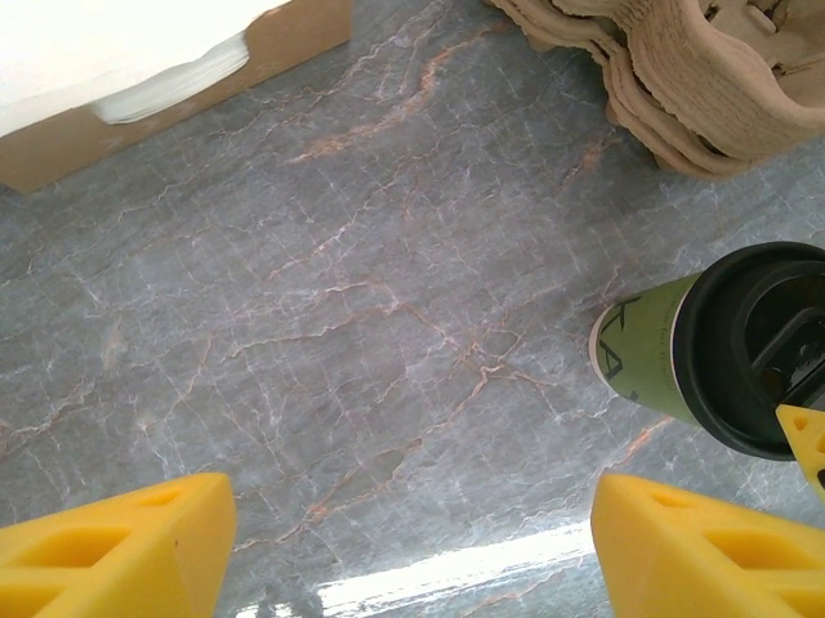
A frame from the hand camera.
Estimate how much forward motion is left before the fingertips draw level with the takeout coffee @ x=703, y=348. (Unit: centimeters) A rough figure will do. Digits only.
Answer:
11
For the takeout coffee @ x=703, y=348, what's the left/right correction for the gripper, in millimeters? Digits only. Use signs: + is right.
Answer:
116
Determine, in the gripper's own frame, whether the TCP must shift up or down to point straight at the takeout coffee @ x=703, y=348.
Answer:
down
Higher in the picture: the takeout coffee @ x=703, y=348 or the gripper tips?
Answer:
the takeout coffee @ x=703, y=348
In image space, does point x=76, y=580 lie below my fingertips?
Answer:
yes
